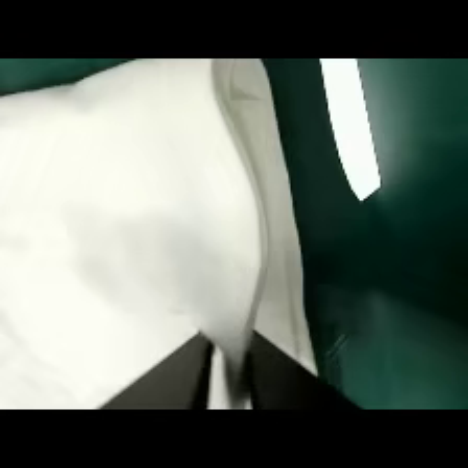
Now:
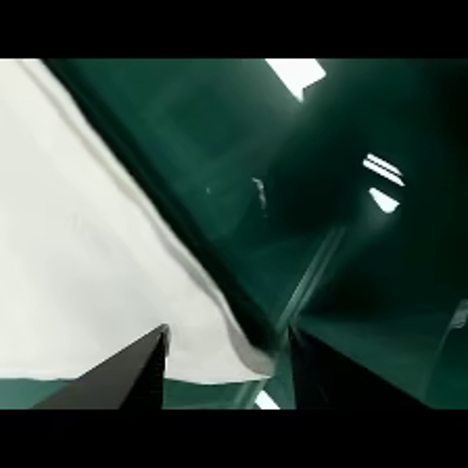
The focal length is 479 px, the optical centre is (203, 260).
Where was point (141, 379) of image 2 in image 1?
on the gripper
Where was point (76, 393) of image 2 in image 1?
on the gripper
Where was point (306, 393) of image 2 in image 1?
on the gripper
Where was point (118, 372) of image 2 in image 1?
on the gripper
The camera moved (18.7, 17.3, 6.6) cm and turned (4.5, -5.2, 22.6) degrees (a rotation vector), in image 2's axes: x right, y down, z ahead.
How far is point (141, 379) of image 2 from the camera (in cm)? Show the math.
Same point in image 1: it moves with the camera, so can't triangulate
Depth: about 13.0 cm
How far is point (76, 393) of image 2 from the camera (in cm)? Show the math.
Same point in image 1: it moves with the camera, so can't triangulate
Depth: about 11.4 cm
